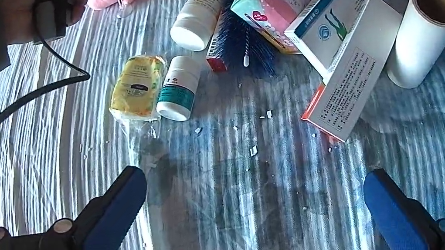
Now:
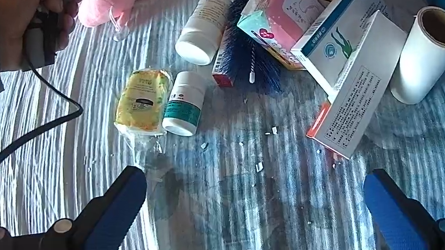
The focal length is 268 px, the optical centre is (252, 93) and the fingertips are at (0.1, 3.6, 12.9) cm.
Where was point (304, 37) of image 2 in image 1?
[298, 19]
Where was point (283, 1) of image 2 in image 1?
out of view
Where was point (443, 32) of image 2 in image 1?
[439, 11]
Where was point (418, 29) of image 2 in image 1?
[413, 9]
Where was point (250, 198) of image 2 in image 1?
[244, 183]
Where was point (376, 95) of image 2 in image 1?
[372, 77]
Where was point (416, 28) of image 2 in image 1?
[411, 9]
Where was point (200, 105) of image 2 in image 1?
[194, 90]
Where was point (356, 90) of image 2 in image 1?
[351, 72]
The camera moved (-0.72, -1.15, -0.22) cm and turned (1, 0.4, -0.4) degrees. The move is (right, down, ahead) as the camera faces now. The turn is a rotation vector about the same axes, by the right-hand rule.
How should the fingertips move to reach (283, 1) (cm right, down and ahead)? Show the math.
In image 1: out of view, so can't triangulate
Estimated depth ≈ 22.6 cm
Right of the camera ≈ 2.7 cm
Down from the camera ≈ -8.2 cm
From the fingertips = (right, down, depth) − fingertips = (2.7, -8.2, 22.6) − (0.1, 3.6, 12.9) = (2.6, -11.8, 9.7) cm
Is that point where the fingertips would close? no
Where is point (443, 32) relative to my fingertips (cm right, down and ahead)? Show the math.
In image 1: (439, 11)
Lens distortion: too large to triangulate
Estimated depth ≈ 18.1 cm
Right of the camera ≈ 16.2 cm
Down from the camera ≈ -5.2 cm
From the fingertips = (right, down, depth) − fingertips = (16.2, -5.2, 18.1) − (0.1, 3.6, 12.9) = (16.1, -8.8, 5.2) cm
Is that point where the fingertips would close? no
